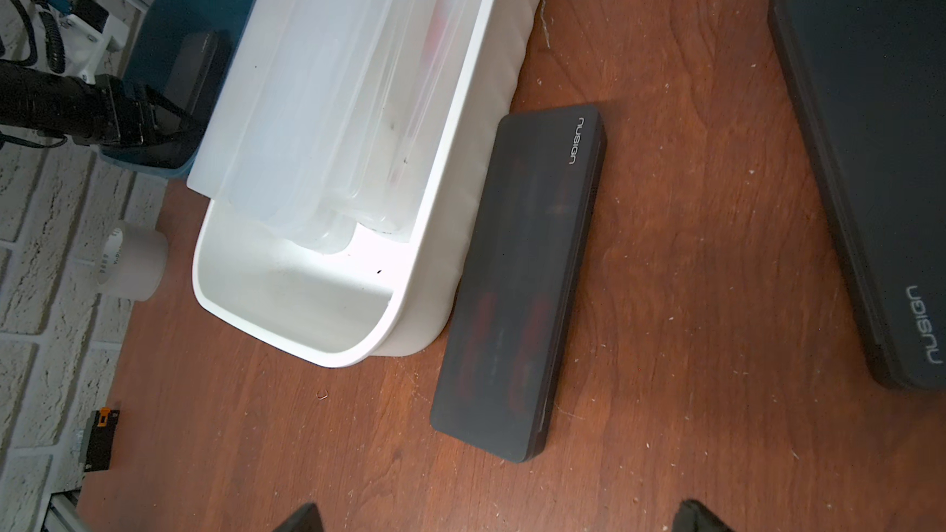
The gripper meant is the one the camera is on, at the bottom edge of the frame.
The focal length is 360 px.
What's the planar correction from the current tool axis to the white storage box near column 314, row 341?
Left 11.9cm, then down 2.8cm.
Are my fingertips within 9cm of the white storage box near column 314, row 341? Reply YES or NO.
NO.
